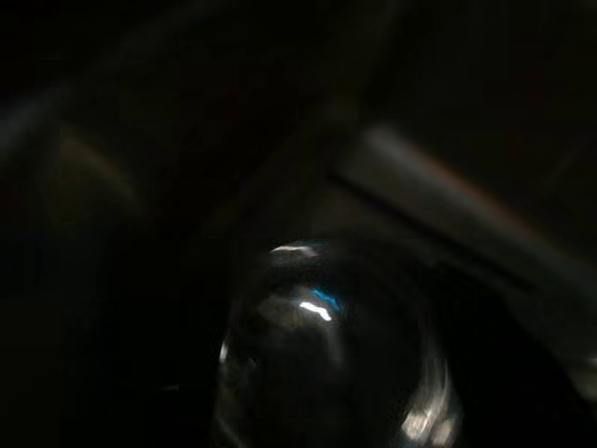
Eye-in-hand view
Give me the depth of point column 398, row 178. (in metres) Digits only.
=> 0.338
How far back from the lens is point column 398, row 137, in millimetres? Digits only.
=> 343
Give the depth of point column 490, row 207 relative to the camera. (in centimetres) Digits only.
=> 33.7
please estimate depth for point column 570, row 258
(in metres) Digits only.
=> 0.329
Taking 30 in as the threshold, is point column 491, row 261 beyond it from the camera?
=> no
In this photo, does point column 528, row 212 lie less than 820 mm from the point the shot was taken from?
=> yes
